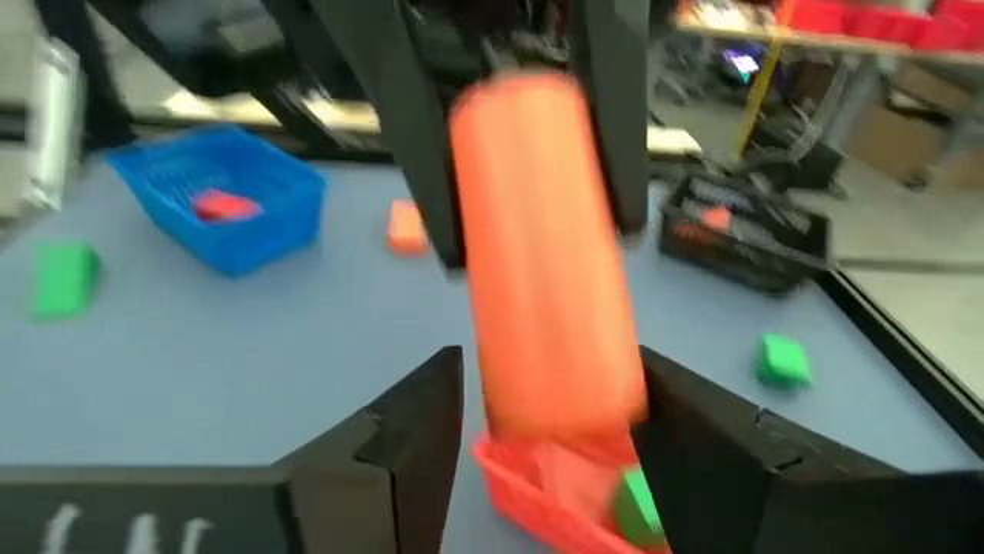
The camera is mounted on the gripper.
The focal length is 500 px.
Starting from the centre of the picture, which direction leads toward the green block at (66, 276), left or right? Left
Would nudging the green block at (66, 276) a little to the left in the camera's view make the gap between the green block at (66, 276) and the gripper larger or smaller? Larger
If someone denied that the red-orange cylinder block at (548, 287) is farther from the camera than the red block at (220, 206), would they be right or wrong? Right
If the camera moved only as far as the red-orange cylinder block at (548, 287) is away, would it still fall short of the green block at (66, 276)? Yes
Would the red block at (220, 206) have to move rightward in the picture to reach its centre? Yes
